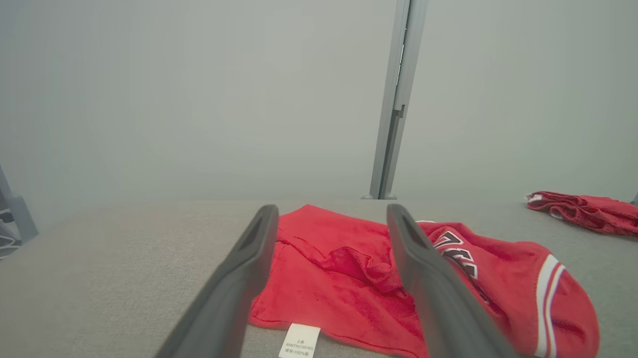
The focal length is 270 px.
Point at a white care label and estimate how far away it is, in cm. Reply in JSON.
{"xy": [300, 338], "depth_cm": 21.5}
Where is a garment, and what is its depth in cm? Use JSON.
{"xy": [607, 215], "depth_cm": 41.6}
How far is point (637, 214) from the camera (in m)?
0.412
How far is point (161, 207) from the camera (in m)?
0.434
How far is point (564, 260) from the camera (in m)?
0.348
